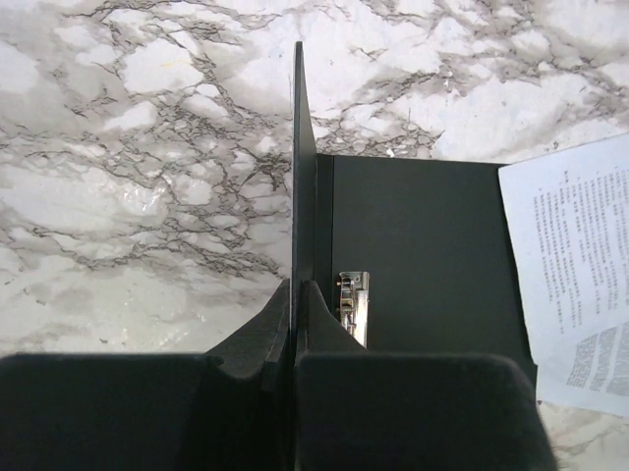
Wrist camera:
Work out how far the surface at x=214, y=59 is from the camera's viewpoint.
1) 156 mm
2) 305 mm
Answer:
2) 305 mm
For this image, determine the depth of the surface at x=597, y=45.
1) 739 mm
2) 2602 mm
3) 394 mm
4) 1386 mm
Answer:
3) 394 mm
The surface at x=224, y=56 is how far from the camera?
1) 144 mm
2) 307 mm
Answer:
2) 307 mm
From the camera's point of view, which is nearer: the surface at x=415, y=344 or the surface at x=514, y=450?
1) the surface at x=415, y=344
2) the surface at x=514, y=450
Answer:
2) the surface at x=514, y=450
Tell me the distance from the viewpoint to the surface at x=496, y=268.
1) 386 mm
2) 717 mm
Answer:
1) 386 mm
Estimate the true distance between the surface at x=514, y=450 and the surface at x=496, y=268.
1) 89 mm
2) 188 mm
3) 394 mm
Answer:
3) 394 mm
From this vantage point, how far off is the surface at x=371, y=273?
1) 354 mm
2) 197 mm
Answer:
1) 354 mm
